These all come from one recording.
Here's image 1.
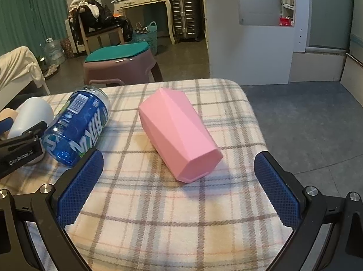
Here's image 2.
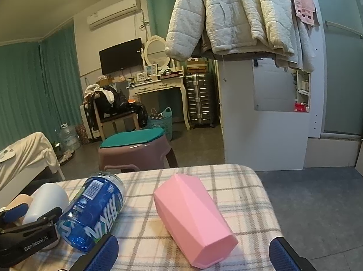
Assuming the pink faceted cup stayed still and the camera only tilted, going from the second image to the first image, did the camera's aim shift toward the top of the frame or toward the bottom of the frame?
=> toward the bottom of the frame
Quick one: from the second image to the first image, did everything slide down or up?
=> up
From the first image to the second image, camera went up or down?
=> up
